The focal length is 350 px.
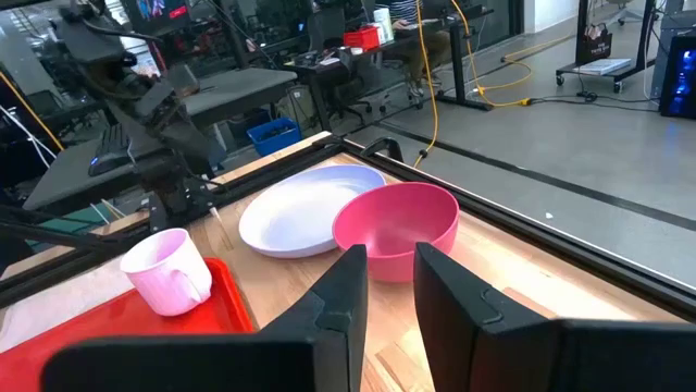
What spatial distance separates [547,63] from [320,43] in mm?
2695

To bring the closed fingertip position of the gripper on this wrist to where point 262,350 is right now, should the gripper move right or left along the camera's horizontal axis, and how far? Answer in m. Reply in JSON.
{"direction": "left", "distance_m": 0.020}

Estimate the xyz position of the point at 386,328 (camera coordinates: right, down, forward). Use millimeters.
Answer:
(33, 139, 374)

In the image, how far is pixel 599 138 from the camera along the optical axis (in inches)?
92.83

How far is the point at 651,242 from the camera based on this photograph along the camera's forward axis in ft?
4.938

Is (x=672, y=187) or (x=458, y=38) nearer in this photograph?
(x=672, y=187)

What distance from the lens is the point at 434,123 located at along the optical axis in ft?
10.920

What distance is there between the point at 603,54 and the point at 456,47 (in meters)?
1.372

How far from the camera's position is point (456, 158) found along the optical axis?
8.639 ft

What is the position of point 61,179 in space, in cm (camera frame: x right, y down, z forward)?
(-83.0, -5.2, 98.4)

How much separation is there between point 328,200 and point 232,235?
18.2 cm

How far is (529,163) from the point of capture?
2.310 metres

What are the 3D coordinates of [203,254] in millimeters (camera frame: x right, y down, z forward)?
(-255, 95, 591)

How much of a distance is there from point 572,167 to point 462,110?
1479 mm

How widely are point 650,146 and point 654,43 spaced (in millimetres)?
1536

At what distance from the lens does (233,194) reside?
748 millimetres

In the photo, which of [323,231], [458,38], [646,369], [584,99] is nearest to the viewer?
[646,369]

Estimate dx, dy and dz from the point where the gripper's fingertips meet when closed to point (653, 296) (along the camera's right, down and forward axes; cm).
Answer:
(26.8, 7.4, 21.7)

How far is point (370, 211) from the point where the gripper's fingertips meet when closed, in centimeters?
36.7

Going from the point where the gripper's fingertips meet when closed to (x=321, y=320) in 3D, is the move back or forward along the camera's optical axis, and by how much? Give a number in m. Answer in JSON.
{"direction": "back", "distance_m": 0.048}

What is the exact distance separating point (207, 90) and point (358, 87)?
2649mm

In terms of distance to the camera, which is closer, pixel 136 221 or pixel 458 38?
pixel 136 221

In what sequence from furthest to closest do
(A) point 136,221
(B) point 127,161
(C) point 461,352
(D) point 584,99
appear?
(D) point 584,99 > (B) point 127,161 > (A) point 136,221 > (C) point 461,352

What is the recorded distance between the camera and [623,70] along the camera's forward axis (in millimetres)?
2940

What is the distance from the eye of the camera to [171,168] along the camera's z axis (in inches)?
25.48

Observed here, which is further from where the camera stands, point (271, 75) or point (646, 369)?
point (271, 75)

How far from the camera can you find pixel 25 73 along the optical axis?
296.9 cm
